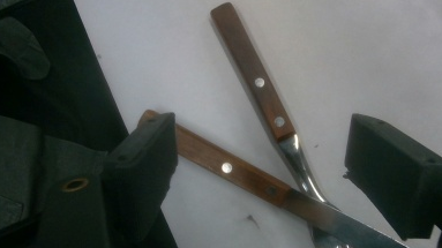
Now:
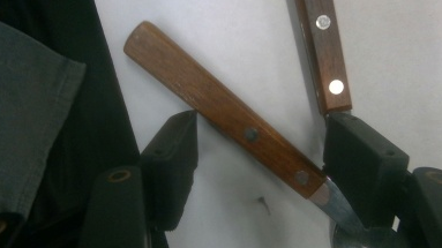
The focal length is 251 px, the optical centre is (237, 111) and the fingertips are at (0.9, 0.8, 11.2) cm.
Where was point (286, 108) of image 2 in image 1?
[253, 145]
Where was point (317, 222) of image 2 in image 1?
[299, 228]
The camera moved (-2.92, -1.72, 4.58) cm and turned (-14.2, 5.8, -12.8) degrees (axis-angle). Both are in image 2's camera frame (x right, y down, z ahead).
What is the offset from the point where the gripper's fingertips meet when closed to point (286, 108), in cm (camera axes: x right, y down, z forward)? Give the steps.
Same point in image 1: (253, 145)
Lens distortion: small
With the camera's turn undone = (253, 145) rotated by (14.2, -5.8, 12.8) degrees = (227, 83)
Parallax in x = 227 - 286 = -59 px
Pixels from centre = 227 - 237 = -10 px
Depth = (focal length · move right - pixels from centre · move ahead) / parallax = (251 · (-2.92) - (-10) · 4.58) / (-59) = (-732.92 - (-45.8)) / (-59) = -687.12 / (-59) = 11.6 cm
Right of the camera = (x - centre x) · depth / focal length = (286 - 237) · 11.6 / 251 = 2.3 cm
Down from the camera = (y - centre y) · depth / focal length = (108 - 111) · 11.6 / 251 = -0.1 cm
From the fingertips = (right, down, depth) - fingertips = (2.3, -0.1, 11.6) - (0.9, 0.8, 11.2) = (1.4, -0.9, 0.4) cm
Between the fingers? maybe
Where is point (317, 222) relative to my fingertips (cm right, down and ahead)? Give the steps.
Same point in image 1: (299, 228)
Lens distortion: small
With the camera's turn undone = (299, 228) rotated by (14.2, -5.8, 12.8) degrees = (251, 165)
Parallax in x = 251 - 317 = -66 px
Pixels from centre = 251 - 237 = 14 px
Depth = (focal length · move right - pixels from centre · move ahead) / parallax = (251 · (-2.92) - 14 · 4.58) / (-66) = (-732.92 - 64.12) / (-66) = -797.04 / (-66) = 12.1 cm
Right of the camera = (x - centre x) · depth / focal length = (317 - 237) · 12.1 / 251 = 3.9 cm
Down from the camera = (y - centre y) · depth / focal length = (222 - 111) · 12.1 / 251 = 5.4 cm
From the fingertips = (right, down, depth) - fingertips = (3.9, 5.4, 12.1) - (0.9, 0.8, 11.2) = (3.0, 4.6, 0.9) cm
Between the fingers? no
